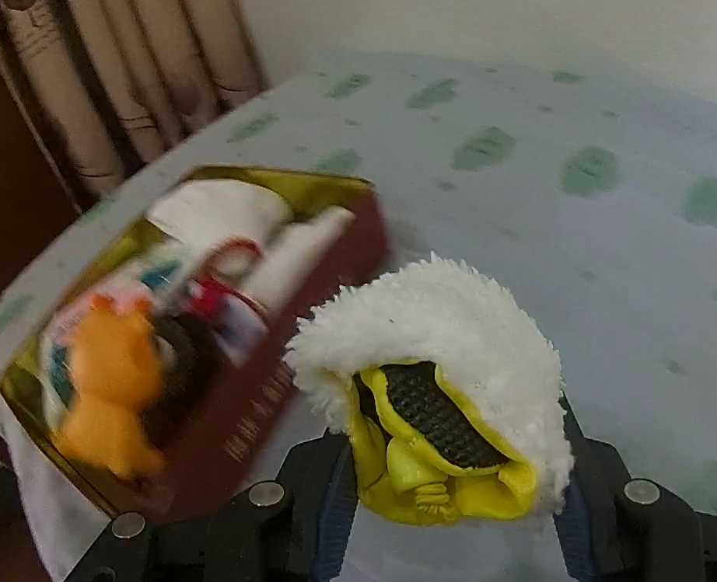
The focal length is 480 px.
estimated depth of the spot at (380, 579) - 17.6 cm.
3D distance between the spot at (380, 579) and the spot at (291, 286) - 14.9 cm.
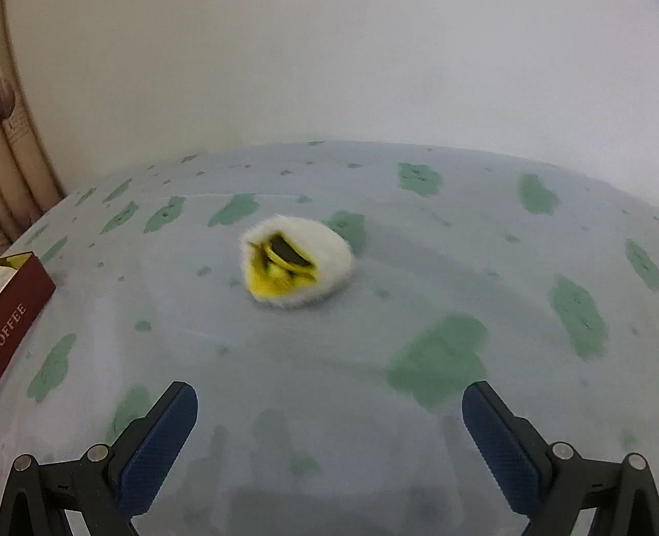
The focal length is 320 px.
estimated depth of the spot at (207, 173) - 38.9 cm.
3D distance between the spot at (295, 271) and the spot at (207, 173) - 28.8 cm.
